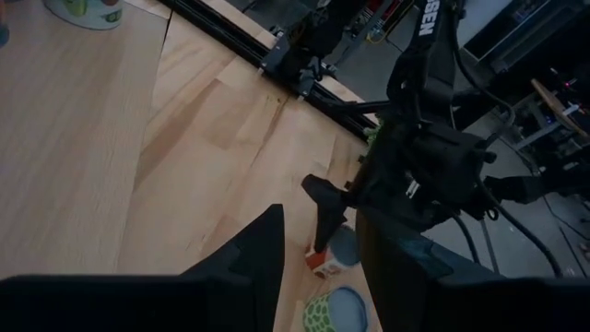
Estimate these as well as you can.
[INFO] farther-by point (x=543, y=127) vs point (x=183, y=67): 398.2 cm
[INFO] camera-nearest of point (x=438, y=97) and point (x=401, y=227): point (x=401, y=227)
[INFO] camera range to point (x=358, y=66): 346.0 cm
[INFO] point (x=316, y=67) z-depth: 69.8 cm
